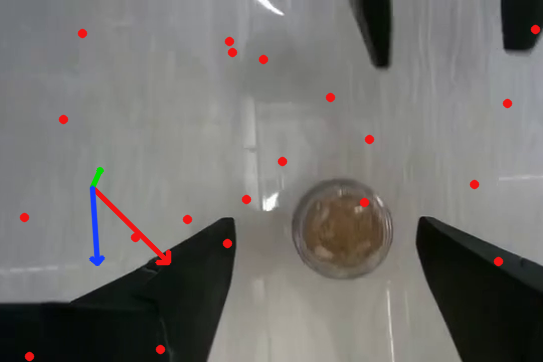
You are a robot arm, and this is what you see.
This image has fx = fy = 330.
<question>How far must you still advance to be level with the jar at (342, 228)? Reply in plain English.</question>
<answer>Estimated 0.3 inches.</answer>
